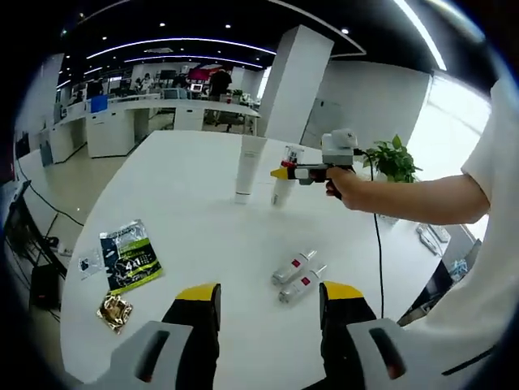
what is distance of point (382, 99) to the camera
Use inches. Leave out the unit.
72.2

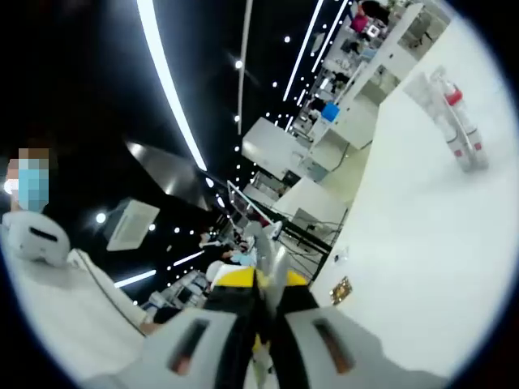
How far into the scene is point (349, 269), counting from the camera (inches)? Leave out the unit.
14.1

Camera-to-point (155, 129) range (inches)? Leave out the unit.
80.5

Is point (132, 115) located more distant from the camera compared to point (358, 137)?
Nope.

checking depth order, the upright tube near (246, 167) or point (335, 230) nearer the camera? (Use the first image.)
upright tube near (246, 167)

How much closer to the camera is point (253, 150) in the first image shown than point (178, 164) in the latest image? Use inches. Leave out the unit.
5.9

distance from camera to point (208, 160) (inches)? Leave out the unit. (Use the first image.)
24.6

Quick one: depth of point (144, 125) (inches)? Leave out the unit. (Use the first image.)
89.6

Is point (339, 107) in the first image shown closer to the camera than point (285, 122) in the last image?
Yep.

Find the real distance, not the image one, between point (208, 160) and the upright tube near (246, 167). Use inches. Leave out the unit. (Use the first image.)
11.8

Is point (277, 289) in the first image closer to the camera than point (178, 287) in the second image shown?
Yep.

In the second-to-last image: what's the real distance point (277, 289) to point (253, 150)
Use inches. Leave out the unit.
11.8

